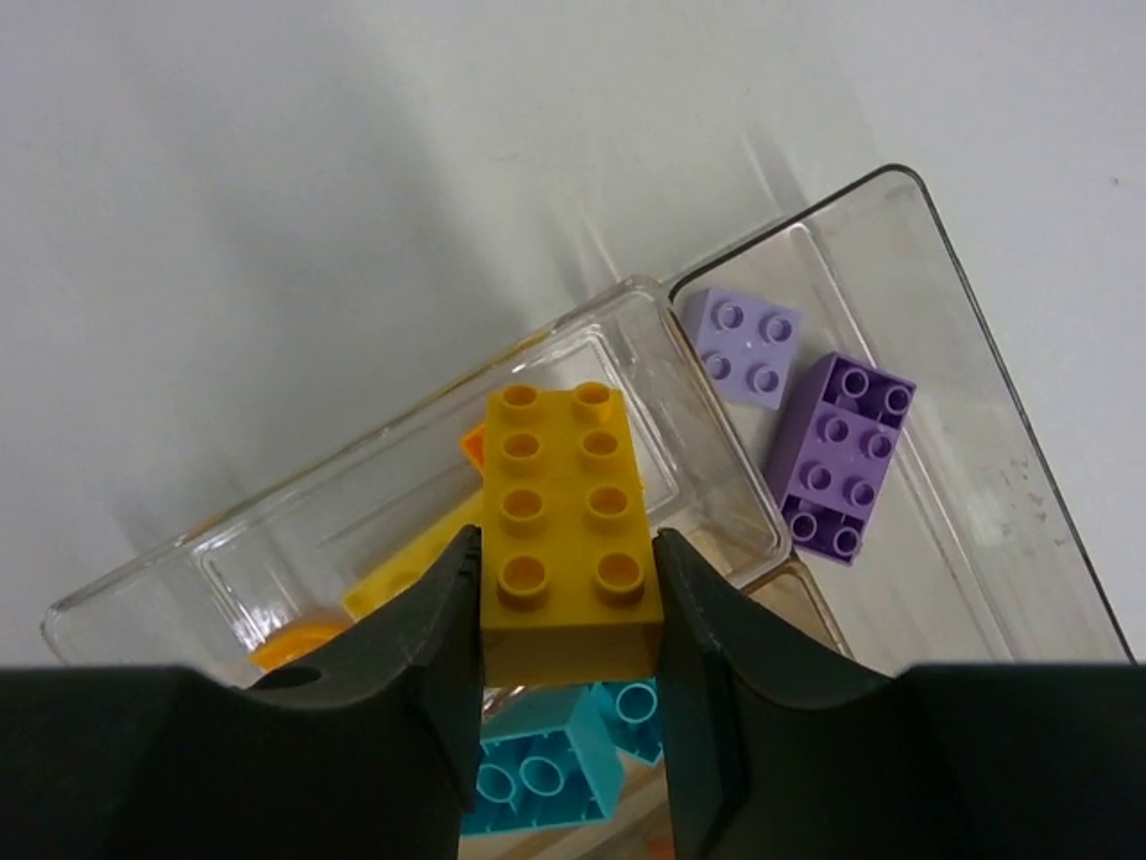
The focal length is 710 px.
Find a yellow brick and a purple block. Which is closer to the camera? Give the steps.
Yellow brick: pixel (570, 592), depth ~ 12.4 cm
Purple block: pixel (745, 335), depth ~ 21.5 cm
Depths: 12.4 < 21.5
Closer to the camera: yellow brick
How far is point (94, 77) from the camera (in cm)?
20.1
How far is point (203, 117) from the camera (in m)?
0.206
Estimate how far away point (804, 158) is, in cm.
23.4
